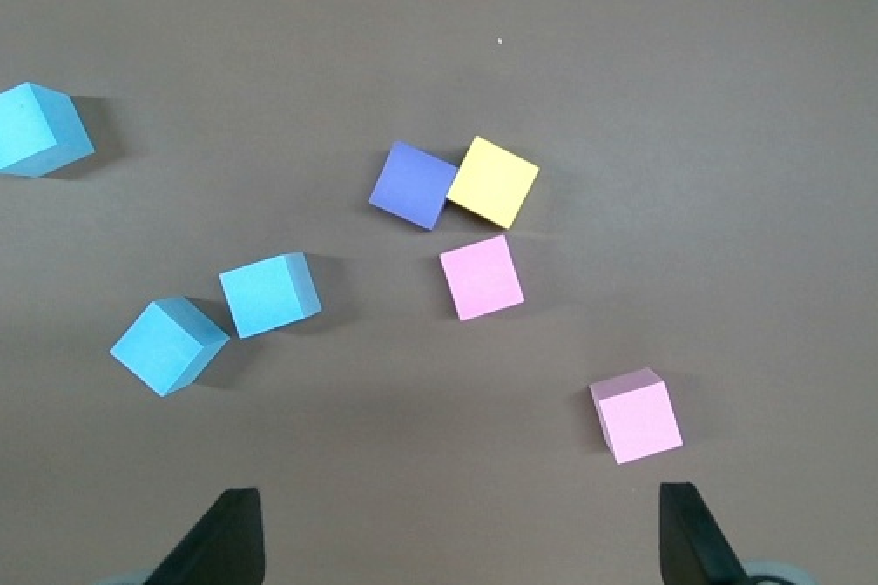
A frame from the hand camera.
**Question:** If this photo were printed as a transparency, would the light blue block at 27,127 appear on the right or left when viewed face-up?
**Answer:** left

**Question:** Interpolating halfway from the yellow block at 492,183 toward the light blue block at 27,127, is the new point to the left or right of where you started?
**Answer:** left

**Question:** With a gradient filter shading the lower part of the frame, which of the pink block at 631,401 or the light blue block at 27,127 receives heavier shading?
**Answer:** the pink block

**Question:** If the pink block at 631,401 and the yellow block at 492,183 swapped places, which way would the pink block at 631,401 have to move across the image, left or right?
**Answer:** left

